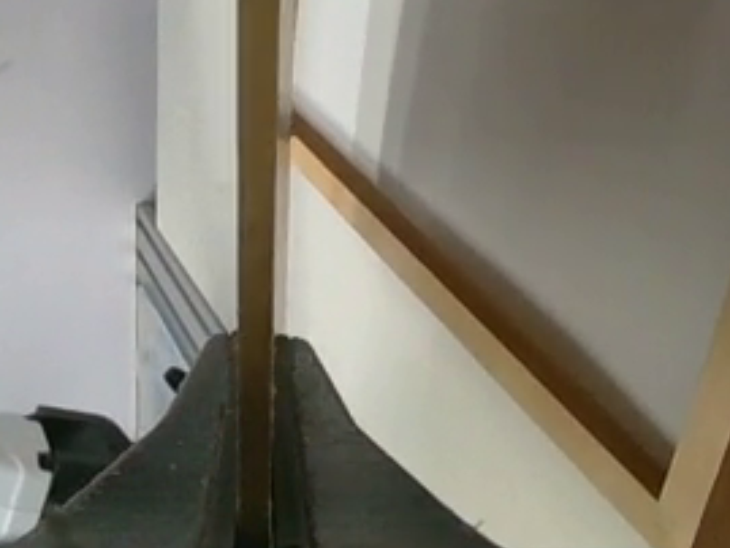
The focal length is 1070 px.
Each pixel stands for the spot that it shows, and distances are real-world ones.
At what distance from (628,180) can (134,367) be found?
696 mm

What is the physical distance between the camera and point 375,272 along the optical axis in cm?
49.4

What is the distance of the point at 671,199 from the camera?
0.32m

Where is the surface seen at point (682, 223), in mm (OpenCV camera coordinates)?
(91, -15, 315)

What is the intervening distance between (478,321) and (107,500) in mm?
322

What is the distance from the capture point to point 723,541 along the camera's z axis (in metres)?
0.31

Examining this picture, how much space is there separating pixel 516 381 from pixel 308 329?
211mm

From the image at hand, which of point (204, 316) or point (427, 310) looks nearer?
point (427, 310)

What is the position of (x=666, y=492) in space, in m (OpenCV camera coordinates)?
(0.087, 0.064, 0.322)

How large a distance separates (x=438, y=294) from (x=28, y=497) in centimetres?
27.0

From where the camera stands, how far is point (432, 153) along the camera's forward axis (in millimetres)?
431

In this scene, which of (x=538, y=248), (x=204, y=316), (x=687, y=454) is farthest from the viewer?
(x=204, y=316)

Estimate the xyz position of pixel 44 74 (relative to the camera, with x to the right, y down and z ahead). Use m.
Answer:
(-0.245, -0.152, 0.784)

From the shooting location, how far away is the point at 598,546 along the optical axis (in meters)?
0.37

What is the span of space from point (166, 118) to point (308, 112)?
282 mm

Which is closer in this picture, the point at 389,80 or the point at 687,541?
the point at 687,541

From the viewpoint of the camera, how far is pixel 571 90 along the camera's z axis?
34.8cm

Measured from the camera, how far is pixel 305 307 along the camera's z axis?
576mm

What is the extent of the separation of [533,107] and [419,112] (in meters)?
0.08

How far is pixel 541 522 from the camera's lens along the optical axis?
401mm

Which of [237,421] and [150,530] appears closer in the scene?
[150,530]

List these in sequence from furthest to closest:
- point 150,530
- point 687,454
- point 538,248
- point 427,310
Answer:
point 427,310 → point 538,248 → point 687,454 → point 150,530

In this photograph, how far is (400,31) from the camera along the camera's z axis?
44.1 centimetres
